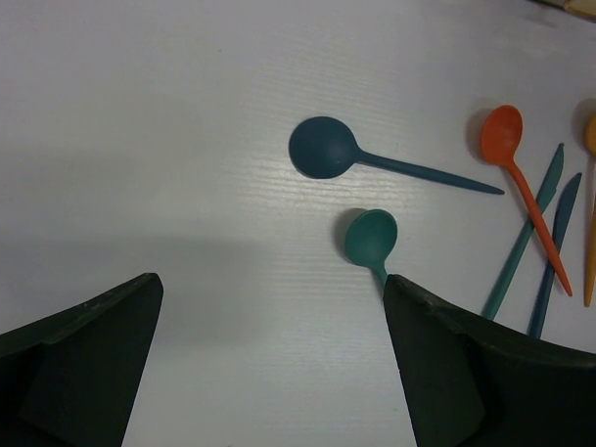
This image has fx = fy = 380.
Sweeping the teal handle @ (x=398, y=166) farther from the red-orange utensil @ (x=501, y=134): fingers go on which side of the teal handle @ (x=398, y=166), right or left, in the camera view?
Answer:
Right
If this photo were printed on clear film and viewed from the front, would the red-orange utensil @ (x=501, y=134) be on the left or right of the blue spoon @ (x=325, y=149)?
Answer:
Right
